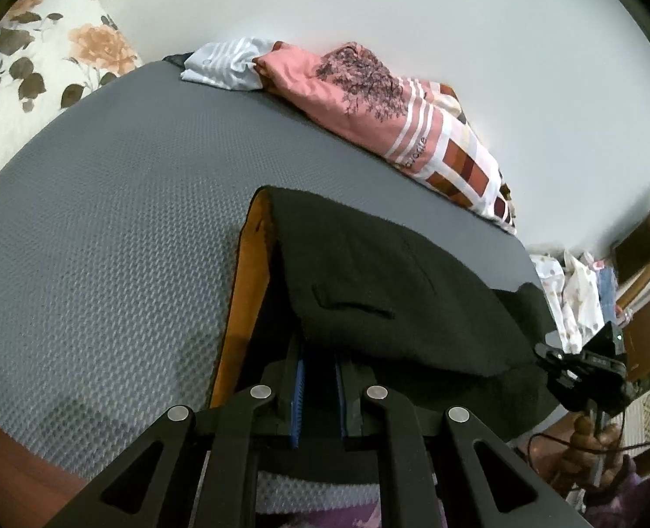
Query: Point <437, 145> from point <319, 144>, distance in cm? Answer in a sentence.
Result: The distance of point <437, 145> from point <319, 144> is about 22.6 centimeters.
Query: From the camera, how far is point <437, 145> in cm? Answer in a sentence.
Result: The scene depth at point <437, 145> is 43.8 centimeters.
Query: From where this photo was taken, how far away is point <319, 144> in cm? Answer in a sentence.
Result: In this image, the depth of point <319, 144> is roughly 39.9 centimeters.
